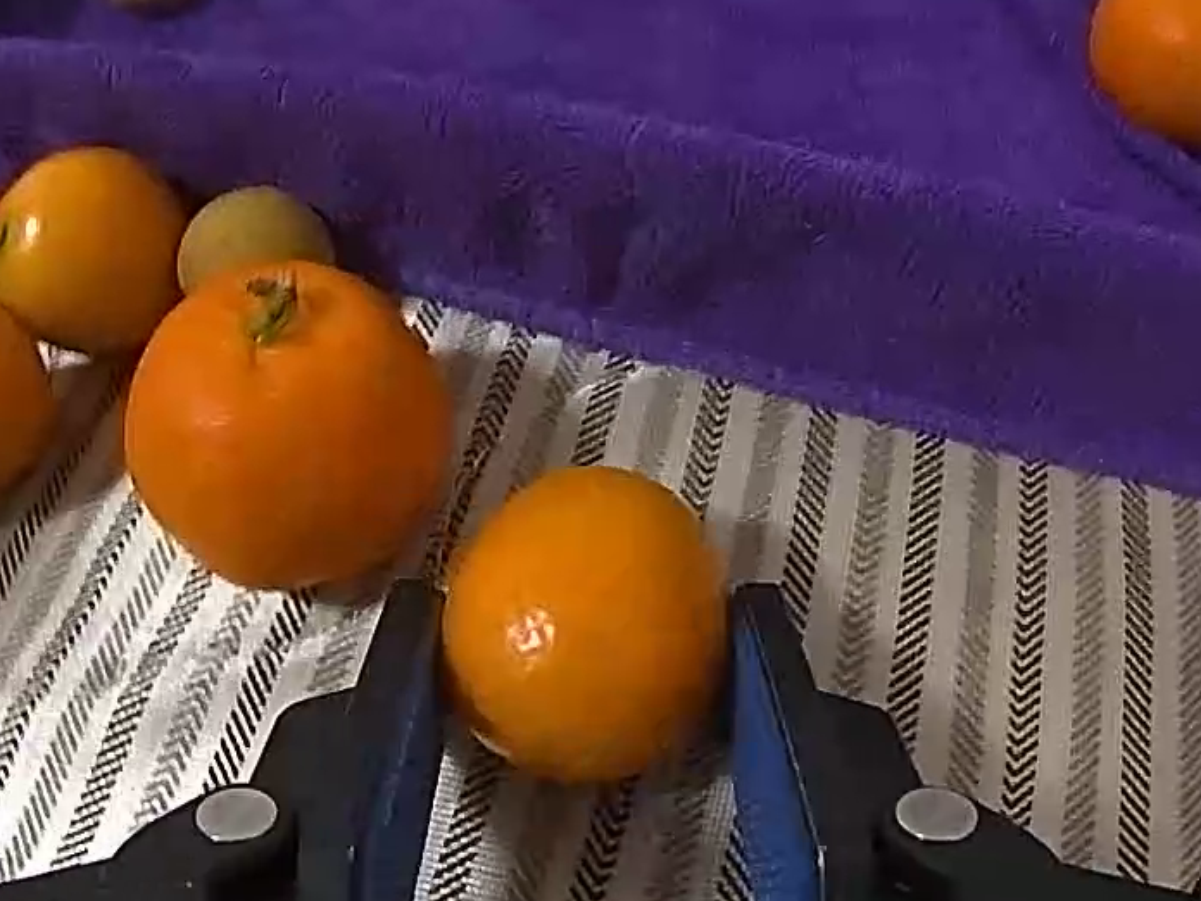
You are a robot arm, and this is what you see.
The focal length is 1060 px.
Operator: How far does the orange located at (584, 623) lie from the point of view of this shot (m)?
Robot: 0.103
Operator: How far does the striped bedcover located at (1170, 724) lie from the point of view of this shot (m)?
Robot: 0.115
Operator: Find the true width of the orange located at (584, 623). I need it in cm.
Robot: 3.0
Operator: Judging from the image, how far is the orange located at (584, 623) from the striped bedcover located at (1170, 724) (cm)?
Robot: 7.8
